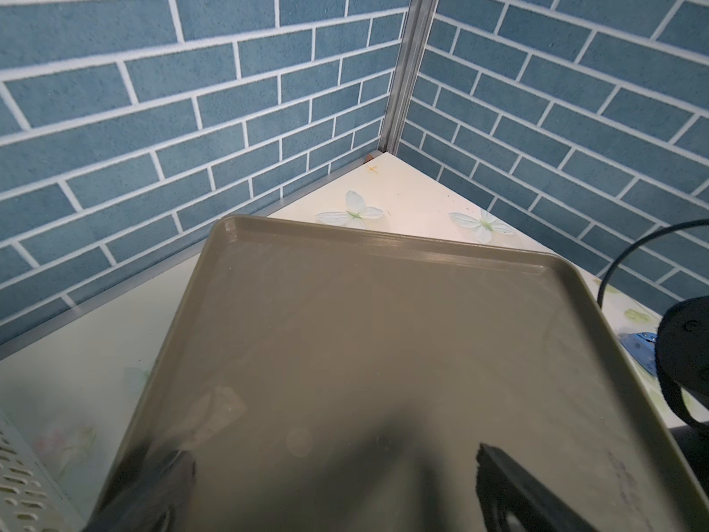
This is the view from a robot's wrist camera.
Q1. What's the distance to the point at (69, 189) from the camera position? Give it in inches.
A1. Its depth is about 11.0 in.

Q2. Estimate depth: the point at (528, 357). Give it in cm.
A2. About 13.6 cm.

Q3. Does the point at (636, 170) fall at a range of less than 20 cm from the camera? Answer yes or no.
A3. No.

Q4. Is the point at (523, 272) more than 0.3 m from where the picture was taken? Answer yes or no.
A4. No.

